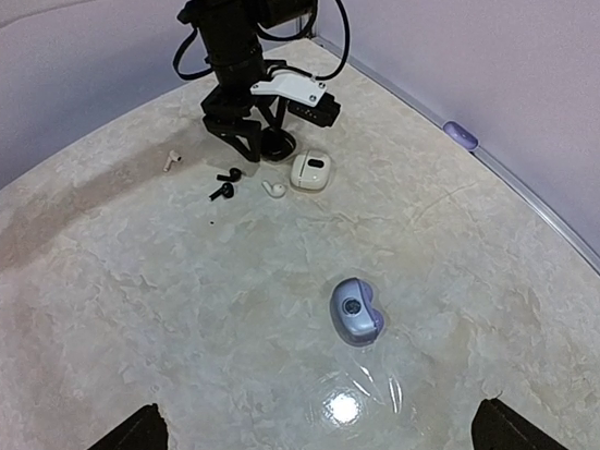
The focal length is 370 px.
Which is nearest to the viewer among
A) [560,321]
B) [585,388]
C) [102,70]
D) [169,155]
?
[585,388]

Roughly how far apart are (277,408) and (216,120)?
30.8cm

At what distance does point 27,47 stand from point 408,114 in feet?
1.909

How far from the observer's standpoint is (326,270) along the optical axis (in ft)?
1.249

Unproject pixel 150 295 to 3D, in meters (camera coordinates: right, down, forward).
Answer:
(-0.159, 0.074, 0.368)

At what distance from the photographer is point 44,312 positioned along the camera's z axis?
0.356 meters

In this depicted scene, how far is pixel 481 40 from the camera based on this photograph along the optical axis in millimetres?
402

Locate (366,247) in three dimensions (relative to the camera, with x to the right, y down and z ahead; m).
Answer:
(0.071, 0.024, 0.394)

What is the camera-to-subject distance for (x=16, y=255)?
0.400m

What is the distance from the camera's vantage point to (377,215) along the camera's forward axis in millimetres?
418

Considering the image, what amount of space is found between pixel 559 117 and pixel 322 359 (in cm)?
39.1

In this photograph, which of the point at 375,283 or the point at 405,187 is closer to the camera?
the point at 375,283

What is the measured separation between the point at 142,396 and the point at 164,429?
0.262 metres

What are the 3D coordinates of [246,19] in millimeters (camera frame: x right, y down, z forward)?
(-56, -210, 338)

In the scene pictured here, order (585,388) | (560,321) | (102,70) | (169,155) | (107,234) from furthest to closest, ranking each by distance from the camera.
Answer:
(102,70) → (169,155) → (107,234) → (560,321) → (585,388)

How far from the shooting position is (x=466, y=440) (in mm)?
275

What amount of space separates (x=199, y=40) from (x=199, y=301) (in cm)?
47.0

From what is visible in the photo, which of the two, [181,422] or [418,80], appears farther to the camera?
[418,80]

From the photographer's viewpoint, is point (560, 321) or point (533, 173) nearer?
point (560, 321)

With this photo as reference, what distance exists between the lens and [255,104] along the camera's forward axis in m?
0.395

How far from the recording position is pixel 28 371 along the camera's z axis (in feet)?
1.034

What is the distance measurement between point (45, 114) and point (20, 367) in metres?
0.394

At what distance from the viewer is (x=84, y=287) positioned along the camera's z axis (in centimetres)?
37.5
